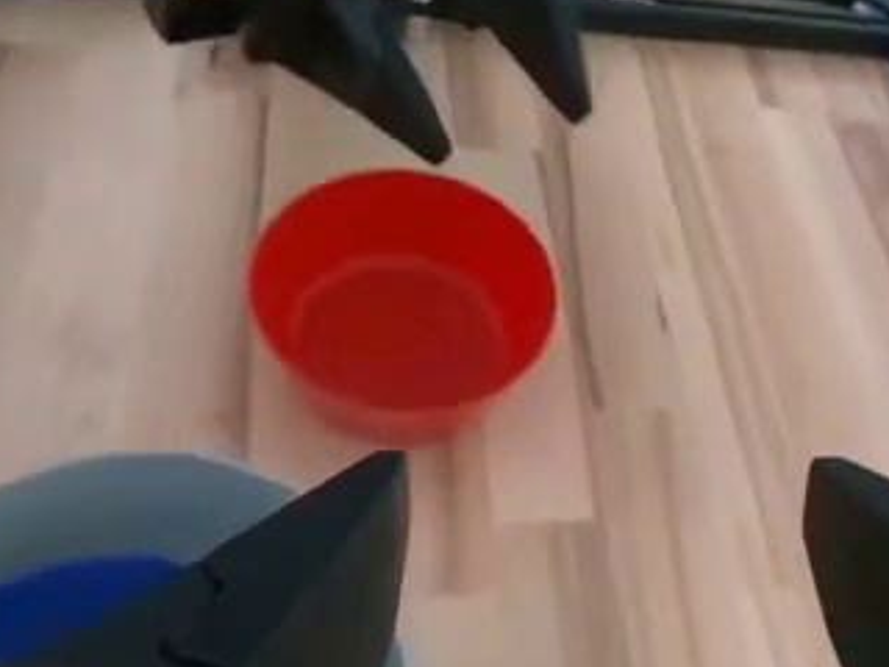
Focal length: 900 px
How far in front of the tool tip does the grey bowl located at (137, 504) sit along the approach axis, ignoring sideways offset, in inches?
5.8 in.

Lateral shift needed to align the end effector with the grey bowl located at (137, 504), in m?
0.136 m left.

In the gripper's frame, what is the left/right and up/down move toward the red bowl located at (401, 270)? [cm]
7.3 cm left, then 6.0 cm down.

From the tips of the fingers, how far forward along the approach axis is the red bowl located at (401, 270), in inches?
11.6 in.

